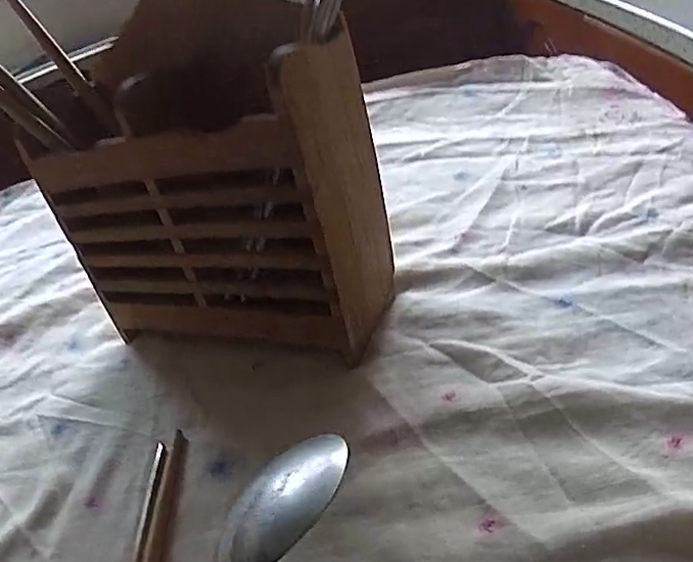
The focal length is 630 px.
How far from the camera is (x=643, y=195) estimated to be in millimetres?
338

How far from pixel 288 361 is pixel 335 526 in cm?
9.1

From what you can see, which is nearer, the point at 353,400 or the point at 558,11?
the point at 353,400

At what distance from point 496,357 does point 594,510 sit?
8.0cm

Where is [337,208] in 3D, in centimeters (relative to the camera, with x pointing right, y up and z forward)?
(-0.3, 2.7, 24.0)

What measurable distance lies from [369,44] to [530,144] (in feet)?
2.727

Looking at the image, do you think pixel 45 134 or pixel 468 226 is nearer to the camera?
pixel 45 134

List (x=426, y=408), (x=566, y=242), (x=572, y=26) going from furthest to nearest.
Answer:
(x=572, y=26) → (x=566, y=242) → (x=426, y=408)

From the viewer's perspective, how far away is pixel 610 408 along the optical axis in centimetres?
21.6

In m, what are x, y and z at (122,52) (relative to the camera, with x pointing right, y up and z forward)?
(-0.100, 0.116, 0.278)

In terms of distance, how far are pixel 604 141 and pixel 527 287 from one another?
0.186 meters

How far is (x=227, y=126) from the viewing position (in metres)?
0.220

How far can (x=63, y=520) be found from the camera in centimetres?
21.7

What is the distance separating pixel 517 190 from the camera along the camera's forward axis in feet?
1.199

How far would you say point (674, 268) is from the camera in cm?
27.8

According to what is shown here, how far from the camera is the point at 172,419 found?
0.255 m

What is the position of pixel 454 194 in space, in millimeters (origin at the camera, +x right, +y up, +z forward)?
(65, 53, 373)

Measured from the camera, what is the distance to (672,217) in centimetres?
31.4

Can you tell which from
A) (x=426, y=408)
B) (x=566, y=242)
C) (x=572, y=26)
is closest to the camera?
(x=426, y=408)

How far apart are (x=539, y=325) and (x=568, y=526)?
0.331 ft

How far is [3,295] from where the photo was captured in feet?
1.303

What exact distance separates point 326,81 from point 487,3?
1038 mm
